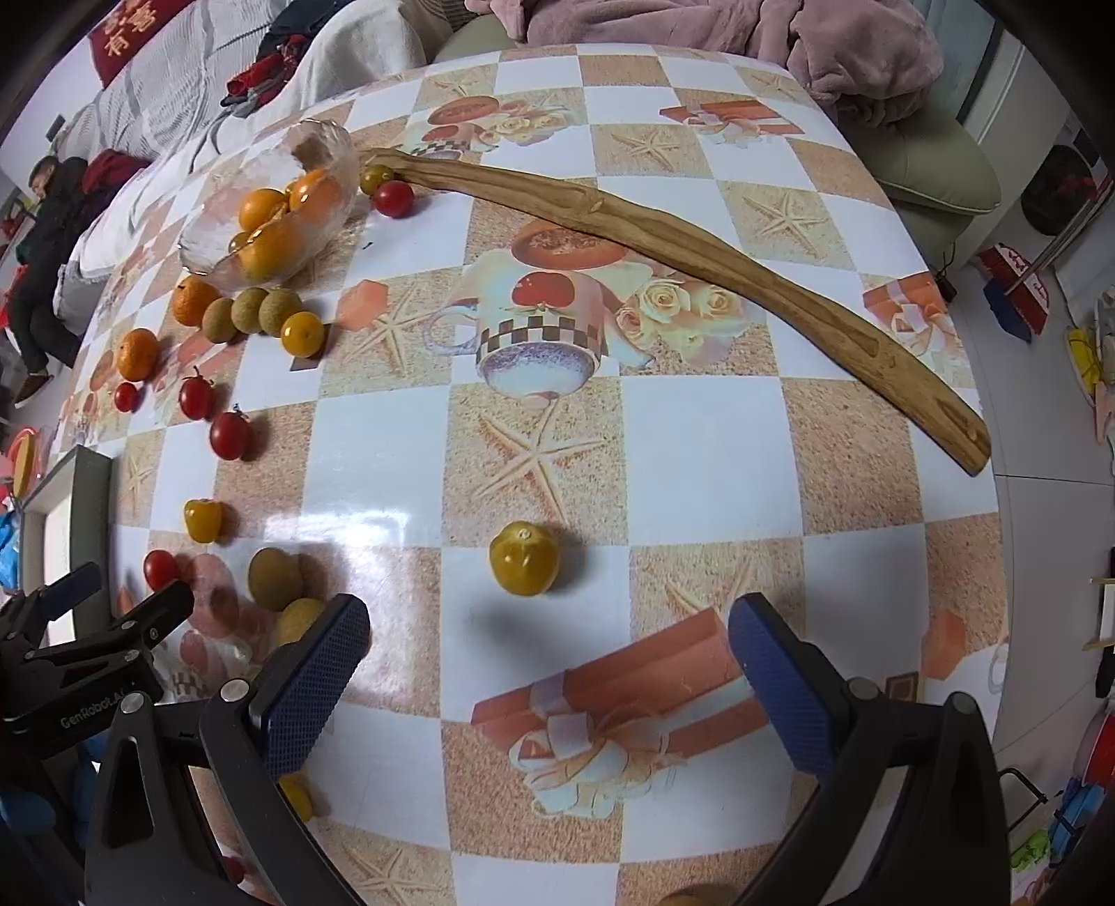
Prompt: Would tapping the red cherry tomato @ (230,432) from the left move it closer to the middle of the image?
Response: yes

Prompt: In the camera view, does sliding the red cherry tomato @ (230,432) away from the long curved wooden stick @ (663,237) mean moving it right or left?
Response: left

